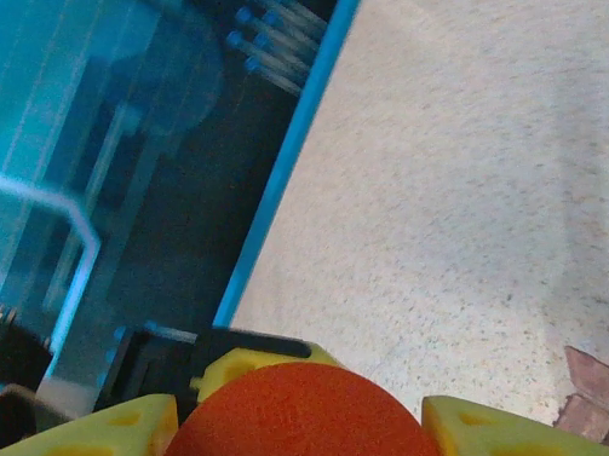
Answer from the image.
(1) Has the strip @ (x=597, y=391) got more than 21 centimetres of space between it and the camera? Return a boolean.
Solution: True
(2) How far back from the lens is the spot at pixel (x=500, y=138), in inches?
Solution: Roughly 16.3 inches.
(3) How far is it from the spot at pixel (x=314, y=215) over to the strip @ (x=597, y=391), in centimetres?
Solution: roughly 39.5 centimetres
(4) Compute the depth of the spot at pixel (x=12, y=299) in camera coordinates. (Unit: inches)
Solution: Depth: 24.0 inches.
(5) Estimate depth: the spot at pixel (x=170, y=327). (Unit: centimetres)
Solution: The depth is 72.9 centimetres.
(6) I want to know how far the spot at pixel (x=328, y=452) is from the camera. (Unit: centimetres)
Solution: Somewhere near 7.5 centimetres.
